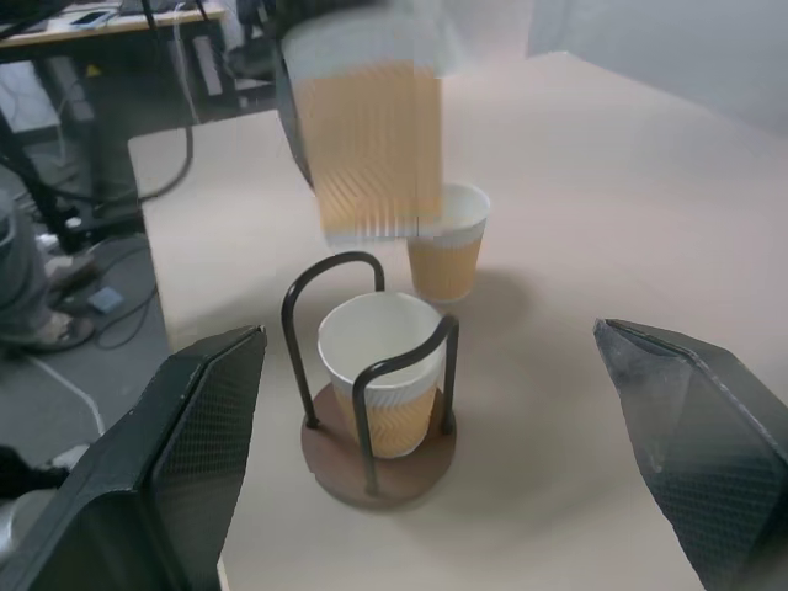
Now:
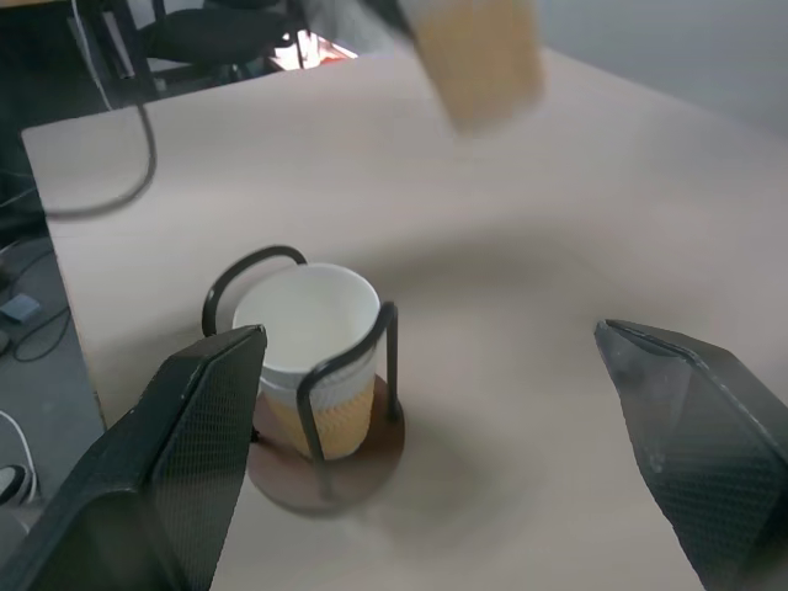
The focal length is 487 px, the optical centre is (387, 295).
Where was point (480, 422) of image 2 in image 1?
[531, 437]
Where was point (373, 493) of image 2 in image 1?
[423, 493]
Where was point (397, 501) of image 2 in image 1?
[445, 503]
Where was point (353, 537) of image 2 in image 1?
[402, 532]
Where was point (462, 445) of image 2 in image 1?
[511, 457]
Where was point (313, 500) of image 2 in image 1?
[367, 493]
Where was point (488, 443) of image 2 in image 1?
[537, 458]
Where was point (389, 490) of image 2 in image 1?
[438, 492]
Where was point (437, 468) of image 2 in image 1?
[486, 476]
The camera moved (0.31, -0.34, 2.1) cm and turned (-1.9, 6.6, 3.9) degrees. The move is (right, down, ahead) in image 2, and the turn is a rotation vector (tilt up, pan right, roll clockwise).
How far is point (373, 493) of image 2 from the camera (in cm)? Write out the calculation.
Match in image 1: (423, 493)
Lens distortion: small
Corrected for the turn = (423, 493) rotated by (1.9, -6.6, -3.9) degrees = (379, 473)
Parallax in y = 473 - 493 = -20 px
Pixels from centre = 473 - 295 = 178 px
Depth = (focal length * move down - pixels from centre * move ahead) / parallax = (487 * (-0.34) - 178 * 2.1) / (-20) = (-165.58 - 373.8) / (-20) = -539.38 / (-20) = 27.0 cm
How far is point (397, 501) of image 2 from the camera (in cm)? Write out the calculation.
Match in image 1: (445, 503)
Lens distortion: small
Corrected for the turn = (445, 503) rotated by (1.9, -6.6, -3.9) degrees = (401, 480)
Parallax in y = 480 - 501 = -21 px
Pixels from centre = 480 - 295 = 185 px
Depth = (focal length * move down - pixels from centre * move ahead) / parallax = (487 * (-0.34) - 185 * 2.1) / (-21) = (-165.58 - 388.5) / (-21) = -554.08 / (-21) = 26.4 cm
